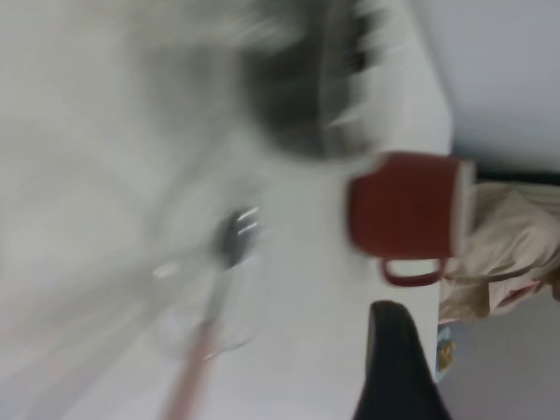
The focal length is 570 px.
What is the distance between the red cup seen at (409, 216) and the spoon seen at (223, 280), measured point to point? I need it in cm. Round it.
approx. 18 centimetres
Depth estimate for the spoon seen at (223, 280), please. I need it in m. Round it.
approx. 0.30 metres
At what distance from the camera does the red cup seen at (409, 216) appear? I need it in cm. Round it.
approx. 43 centimetres
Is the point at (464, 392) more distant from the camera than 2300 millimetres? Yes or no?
no
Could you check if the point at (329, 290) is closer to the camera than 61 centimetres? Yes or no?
yes
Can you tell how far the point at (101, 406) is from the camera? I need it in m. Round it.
approx. 0.23 metres
